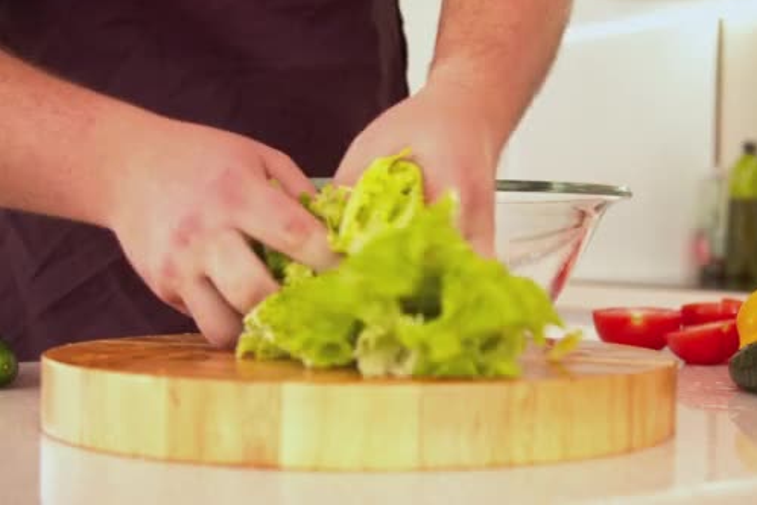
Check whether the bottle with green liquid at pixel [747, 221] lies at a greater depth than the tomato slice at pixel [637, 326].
yes
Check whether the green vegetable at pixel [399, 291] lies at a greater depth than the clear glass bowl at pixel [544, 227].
no
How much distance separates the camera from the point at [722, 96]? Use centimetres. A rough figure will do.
Estimated at 336 cm.
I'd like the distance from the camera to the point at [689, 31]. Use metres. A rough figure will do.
About 3.40 m from the camera.
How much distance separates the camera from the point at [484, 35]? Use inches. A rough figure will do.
Somewhere near 60 in.
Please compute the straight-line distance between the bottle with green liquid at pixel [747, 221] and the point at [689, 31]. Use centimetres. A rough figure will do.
Around 34 cm, point to point.
